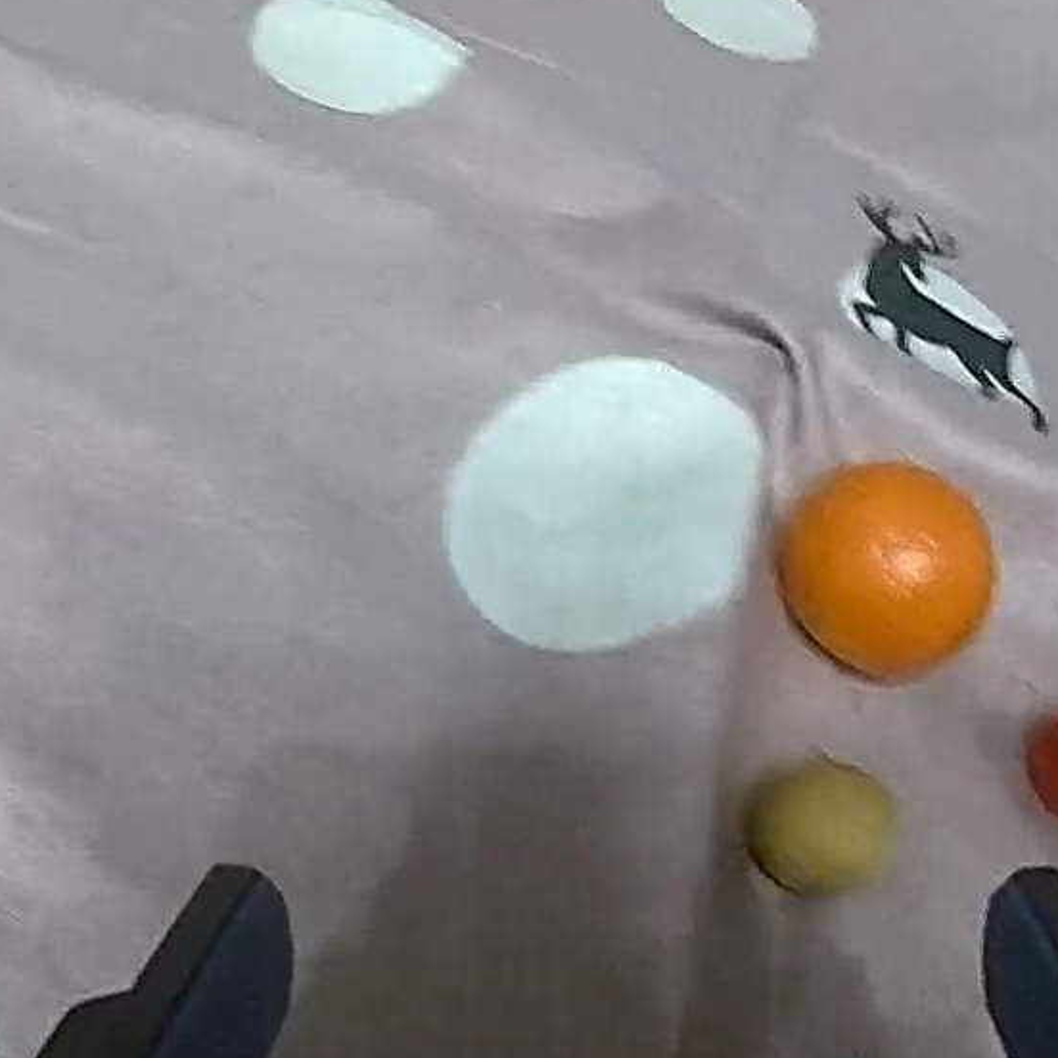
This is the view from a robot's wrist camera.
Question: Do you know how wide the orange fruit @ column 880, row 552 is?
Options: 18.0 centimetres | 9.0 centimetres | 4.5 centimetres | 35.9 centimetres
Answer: 4.5 centimetres

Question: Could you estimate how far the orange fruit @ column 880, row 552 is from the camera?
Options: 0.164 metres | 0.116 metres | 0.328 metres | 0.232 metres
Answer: 0.232 metres

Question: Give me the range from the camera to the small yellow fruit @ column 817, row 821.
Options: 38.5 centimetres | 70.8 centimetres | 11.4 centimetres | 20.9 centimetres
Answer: 20.9 centimetres

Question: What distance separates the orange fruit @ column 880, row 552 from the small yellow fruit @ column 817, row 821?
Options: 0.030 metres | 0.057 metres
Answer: 0.057 metres

